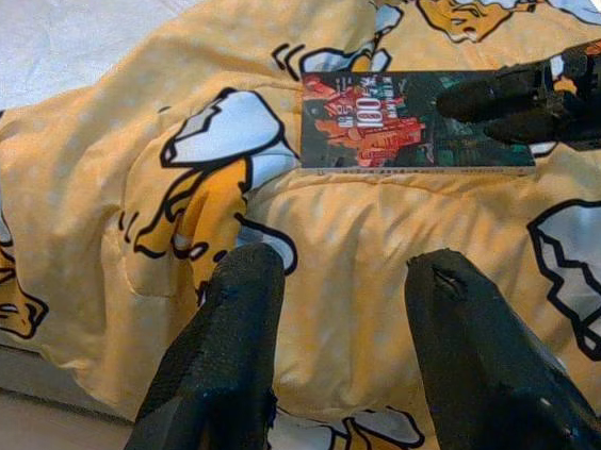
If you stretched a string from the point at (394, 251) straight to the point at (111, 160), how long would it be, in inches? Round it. Best guess: 10 in.
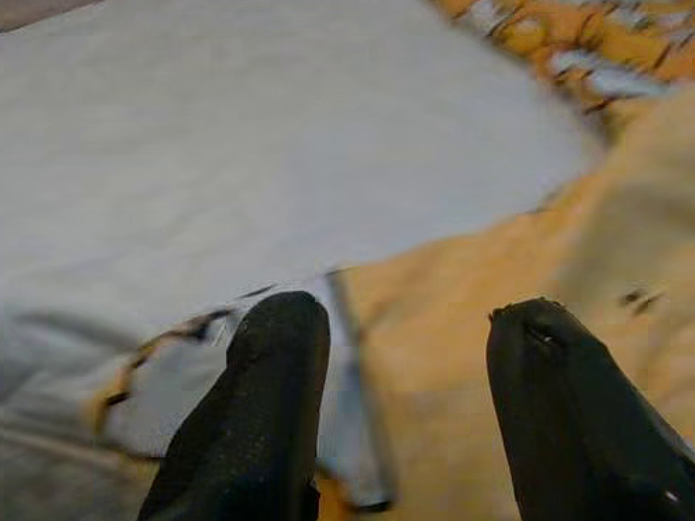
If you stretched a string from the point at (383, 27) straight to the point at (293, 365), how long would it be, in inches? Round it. Best guess: 39 in.
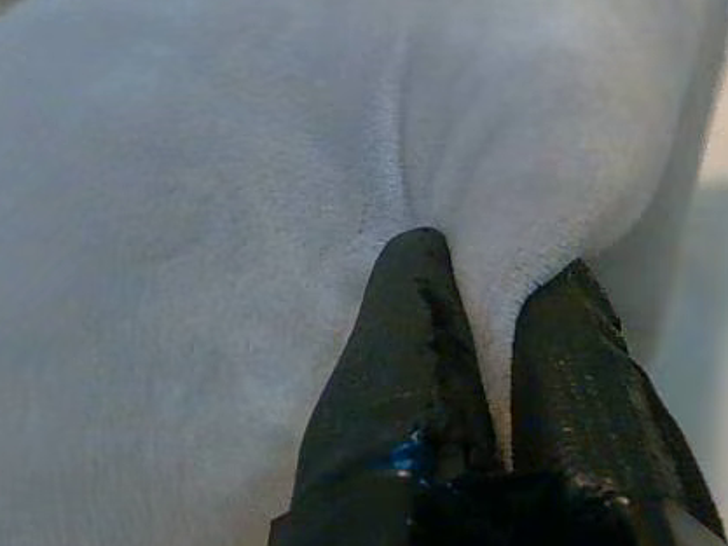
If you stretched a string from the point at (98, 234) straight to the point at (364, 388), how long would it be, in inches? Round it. Best guess: 2 in.
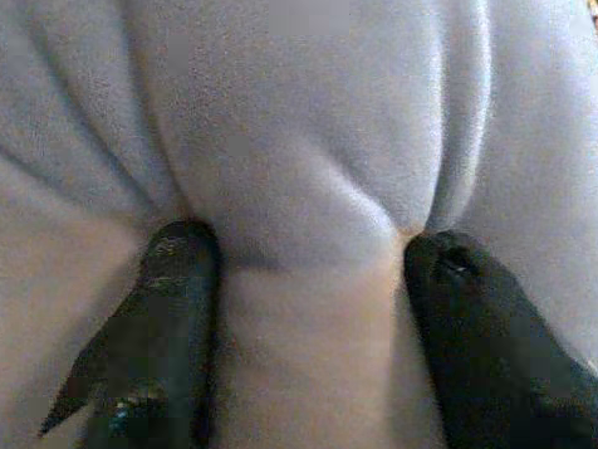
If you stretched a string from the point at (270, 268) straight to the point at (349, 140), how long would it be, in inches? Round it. Best guess: 1 in.
